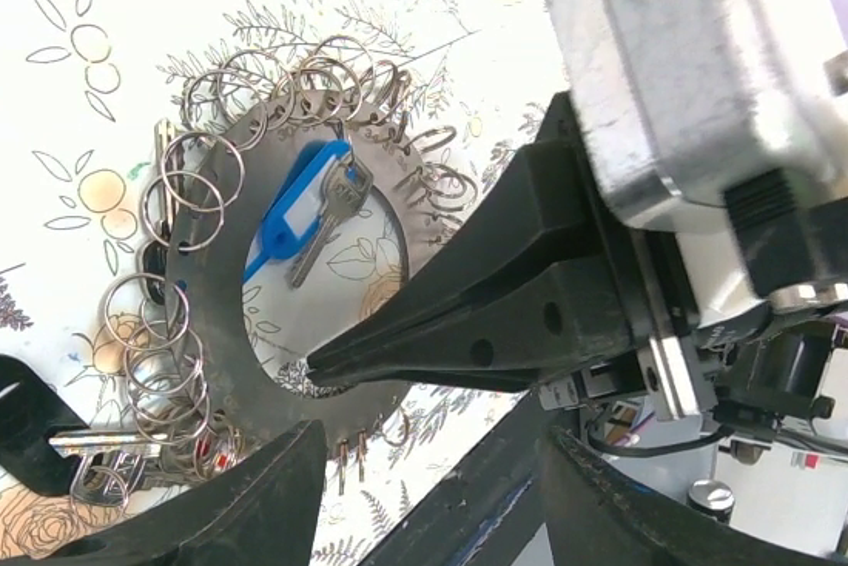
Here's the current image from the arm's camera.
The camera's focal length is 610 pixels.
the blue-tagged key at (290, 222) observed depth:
8 inches
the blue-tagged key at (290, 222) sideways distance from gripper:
Left 2 inches
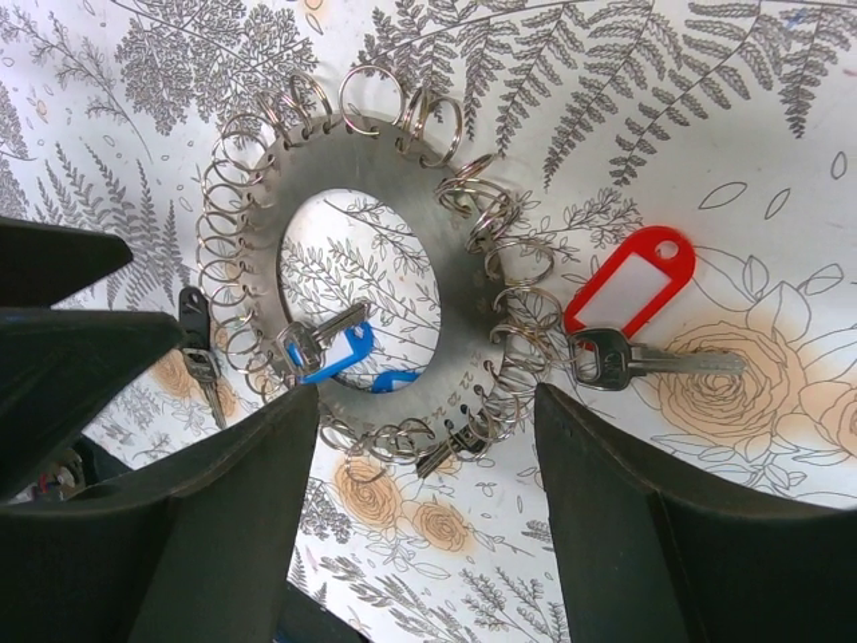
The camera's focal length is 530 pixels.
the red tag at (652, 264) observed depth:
6 inches
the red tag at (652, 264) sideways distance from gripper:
Right 3 inches
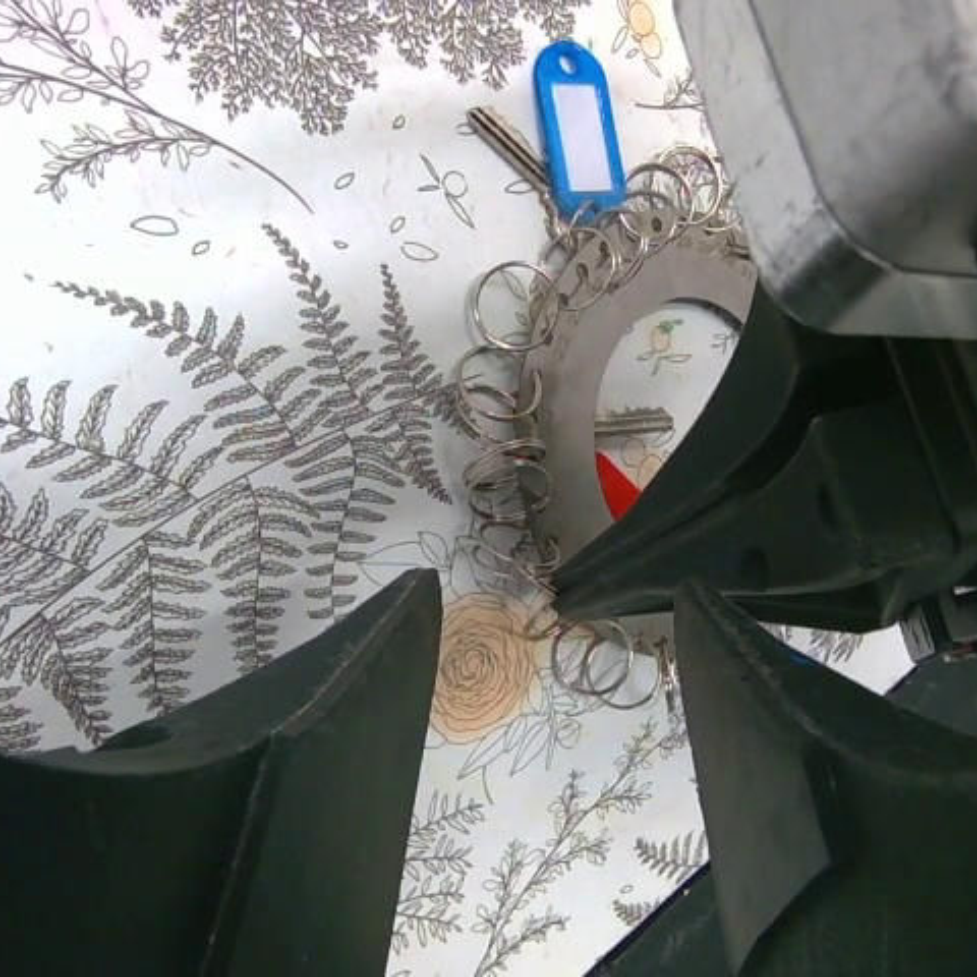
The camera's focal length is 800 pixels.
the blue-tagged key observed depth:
9 inches
